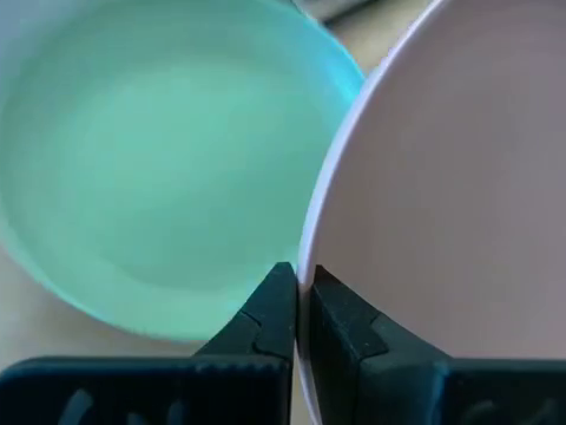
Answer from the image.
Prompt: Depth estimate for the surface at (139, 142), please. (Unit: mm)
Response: Approximately 220 mm.

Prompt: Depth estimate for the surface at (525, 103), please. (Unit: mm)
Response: Approximately 127 mm.

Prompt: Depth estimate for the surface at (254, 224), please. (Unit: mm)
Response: Approximately 229 mm.

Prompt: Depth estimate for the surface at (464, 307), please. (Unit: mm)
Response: Approximately 140 mm.

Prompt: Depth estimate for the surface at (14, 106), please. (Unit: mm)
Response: Approximately 199 mm.

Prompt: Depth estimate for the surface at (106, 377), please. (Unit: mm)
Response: Approximately 35 mm.

